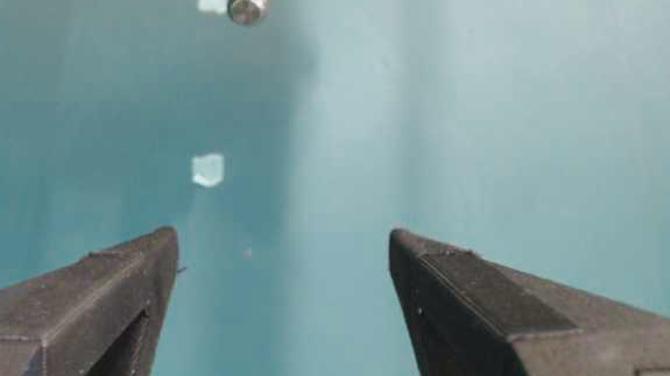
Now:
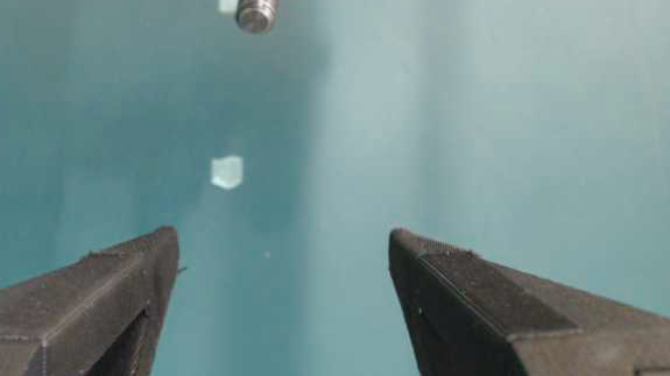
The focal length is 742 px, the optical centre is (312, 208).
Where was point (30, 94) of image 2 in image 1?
[16, 96]
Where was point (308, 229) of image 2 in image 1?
[291, 229]
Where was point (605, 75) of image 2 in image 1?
[585, 73]
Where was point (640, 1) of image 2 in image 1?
[621, 0]
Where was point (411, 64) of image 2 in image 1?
[394, 64]
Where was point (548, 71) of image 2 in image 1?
[529, 70]
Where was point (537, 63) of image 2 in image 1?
[519, 62]
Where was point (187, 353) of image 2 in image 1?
[172, 351]
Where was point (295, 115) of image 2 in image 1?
[279, 116]
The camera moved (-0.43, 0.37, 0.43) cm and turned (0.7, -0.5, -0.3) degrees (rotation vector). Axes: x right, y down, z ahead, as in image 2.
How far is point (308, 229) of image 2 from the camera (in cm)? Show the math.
In image 1: (291, 229)
Lens distortion: small
With the camera's turn undone = (291, 229) rotated by (-0.7, 0.5, 0.3) degrees = (297, 238)
Shift in x = 297 - 308 = -11 px
Pixels from centre = 297 - 312 = -15 px
Depth = (focal length * move right - pixels from centre * move ahead) / shift = (742 * (-0.43) - (-15) * 0.43) / (-11) = (-319.06 - (-6.45)) / (-11) = -312.61 / (-11) = 28.4 cm
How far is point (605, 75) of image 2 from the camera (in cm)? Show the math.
In image 1: (585, 73)
Lens distortion: small
With the camera's turn undone = (585, 73) rotated by (-0.7, 0.5, 0.3) degrees = (592, 83)
Shift in x = 592 - 605 = -13 px
Pixels from centre = 592 - 312 = 280 px
Depth = (focal length * move right - pixels from centre * move ahead) / shift = (742 * (-0.43) - 280 * 0.43) / (-13) = (-319.06 - 120.4) / (-13) = -439.46 / (-13) = 33.8 cm
